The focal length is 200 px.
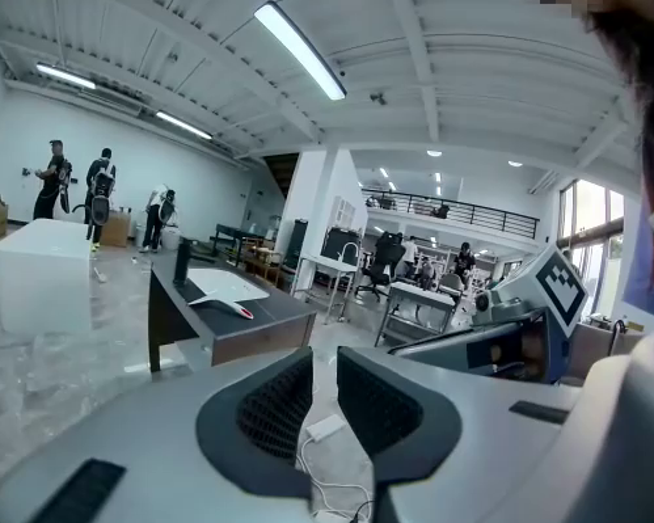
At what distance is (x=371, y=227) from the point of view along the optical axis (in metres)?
7.026

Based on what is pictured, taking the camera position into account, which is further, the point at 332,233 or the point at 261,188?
the point at 261,188

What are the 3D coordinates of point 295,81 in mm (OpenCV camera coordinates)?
(-390, -2264, 1929)

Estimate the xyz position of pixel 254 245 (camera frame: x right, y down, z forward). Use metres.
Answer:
(-1.265, -0.269, 3.343)

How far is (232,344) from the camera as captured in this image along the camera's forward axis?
487 millimetres

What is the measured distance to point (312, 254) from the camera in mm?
3143

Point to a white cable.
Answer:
(321, 485)

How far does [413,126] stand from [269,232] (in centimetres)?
343.8

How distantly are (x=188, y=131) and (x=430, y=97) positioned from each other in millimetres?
5032

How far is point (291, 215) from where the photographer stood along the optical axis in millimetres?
3684

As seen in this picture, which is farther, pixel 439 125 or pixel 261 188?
pixel 261 188

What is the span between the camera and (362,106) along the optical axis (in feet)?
7.198

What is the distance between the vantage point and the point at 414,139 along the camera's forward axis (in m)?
2.293

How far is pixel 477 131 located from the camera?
6.138 feet

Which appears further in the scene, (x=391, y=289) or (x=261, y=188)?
(x=261, y=188)

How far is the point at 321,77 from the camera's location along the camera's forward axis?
1468 mm

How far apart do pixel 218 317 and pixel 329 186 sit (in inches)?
111.87

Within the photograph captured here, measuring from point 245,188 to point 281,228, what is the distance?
8.867 feet
